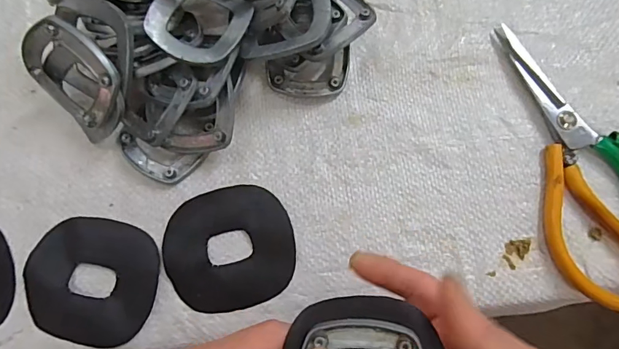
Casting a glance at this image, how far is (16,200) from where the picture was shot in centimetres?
28.8

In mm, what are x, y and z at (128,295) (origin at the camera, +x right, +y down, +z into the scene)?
(-114, 76, 271)

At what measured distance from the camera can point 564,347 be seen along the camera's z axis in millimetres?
916

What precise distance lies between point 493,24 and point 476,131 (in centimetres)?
7.9

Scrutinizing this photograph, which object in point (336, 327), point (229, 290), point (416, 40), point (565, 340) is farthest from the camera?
point (565, 340)

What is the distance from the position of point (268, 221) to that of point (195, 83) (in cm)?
9.8

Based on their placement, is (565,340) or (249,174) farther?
(565,340)

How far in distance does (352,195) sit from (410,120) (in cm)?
6.5

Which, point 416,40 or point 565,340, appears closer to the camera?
point 416,40

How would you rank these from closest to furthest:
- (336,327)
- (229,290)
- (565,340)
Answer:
(336,327) < (229,290) < (565,340)

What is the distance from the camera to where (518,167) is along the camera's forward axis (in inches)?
11.28

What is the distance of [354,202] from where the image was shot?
28.5 cm

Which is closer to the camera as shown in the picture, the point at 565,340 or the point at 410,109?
the point at 410,109

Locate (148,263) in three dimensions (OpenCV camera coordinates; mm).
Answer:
(-102, 56, 275)

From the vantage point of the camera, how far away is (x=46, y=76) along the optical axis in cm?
27.2

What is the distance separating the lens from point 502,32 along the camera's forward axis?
0.30 metres

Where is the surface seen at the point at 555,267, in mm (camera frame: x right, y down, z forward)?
(155, 59, 272)

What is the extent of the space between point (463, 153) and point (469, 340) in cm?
13.6

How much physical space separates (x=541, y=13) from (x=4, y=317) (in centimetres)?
41.2

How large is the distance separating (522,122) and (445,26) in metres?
0.09

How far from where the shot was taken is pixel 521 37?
0.30 metres

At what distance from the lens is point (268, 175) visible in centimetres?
29.0

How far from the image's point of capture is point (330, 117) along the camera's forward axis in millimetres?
296
